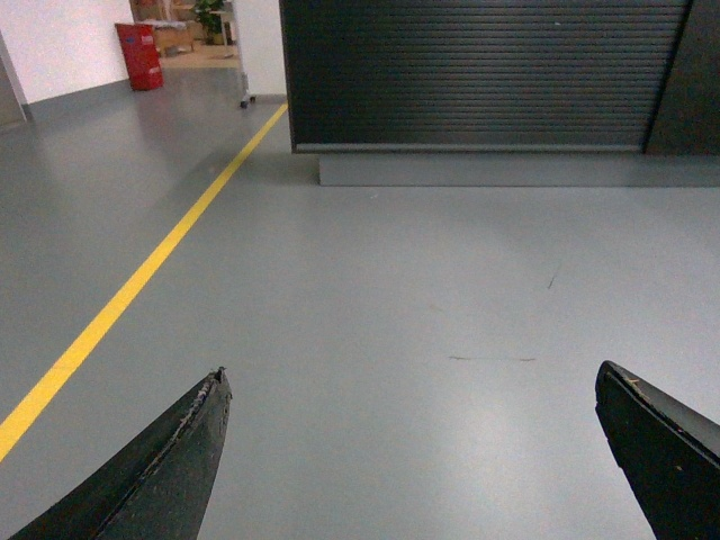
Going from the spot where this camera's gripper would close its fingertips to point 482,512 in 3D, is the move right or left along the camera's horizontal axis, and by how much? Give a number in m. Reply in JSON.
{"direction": "right", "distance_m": 0.159}

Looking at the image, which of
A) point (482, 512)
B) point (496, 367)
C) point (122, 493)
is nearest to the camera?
point (122, 493)

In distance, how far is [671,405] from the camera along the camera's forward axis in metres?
0.080

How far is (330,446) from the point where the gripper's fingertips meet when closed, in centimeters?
72.4

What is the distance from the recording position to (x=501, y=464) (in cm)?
74.0

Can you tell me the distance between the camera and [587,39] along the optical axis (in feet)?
4.963

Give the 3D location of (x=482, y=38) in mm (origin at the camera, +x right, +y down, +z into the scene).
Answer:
(375, -809, 1507)

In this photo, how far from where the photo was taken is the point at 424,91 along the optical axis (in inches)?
62.49

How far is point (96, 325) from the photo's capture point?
3.427 ft

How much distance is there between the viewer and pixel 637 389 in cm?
8.5

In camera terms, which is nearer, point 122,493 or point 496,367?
point 122,493

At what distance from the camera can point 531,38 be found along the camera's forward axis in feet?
4.948

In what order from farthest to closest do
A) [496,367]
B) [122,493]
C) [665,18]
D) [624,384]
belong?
1. [665,18]
2. [496,367]
3. [624,384]
4. [122,493]

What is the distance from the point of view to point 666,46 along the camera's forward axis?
1526 mm

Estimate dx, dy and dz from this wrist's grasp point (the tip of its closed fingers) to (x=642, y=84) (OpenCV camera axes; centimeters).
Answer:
(95.6, -71.2, 148.5)

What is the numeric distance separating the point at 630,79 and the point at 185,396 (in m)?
1.909

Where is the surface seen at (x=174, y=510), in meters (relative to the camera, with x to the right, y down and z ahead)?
(-0.034, 0.040, 0.078)

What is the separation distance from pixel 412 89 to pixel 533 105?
44.2 centimetres

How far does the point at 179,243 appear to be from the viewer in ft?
4.584

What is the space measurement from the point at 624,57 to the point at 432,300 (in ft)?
3.822

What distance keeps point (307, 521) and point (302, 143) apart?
1340mm

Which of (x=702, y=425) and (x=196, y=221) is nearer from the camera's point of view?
(x=702, y=425)

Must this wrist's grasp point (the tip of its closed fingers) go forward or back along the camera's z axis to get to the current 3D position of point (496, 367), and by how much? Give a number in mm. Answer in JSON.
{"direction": "forward", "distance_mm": 829}

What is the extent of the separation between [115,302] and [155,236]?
369 millimetres

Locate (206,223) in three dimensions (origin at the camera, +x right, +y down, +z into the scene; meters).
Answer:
(-0.555, -0.189, 1.524)

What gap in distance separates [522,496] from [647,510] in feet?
2.290

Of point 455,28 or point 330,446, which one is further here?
point 455,28
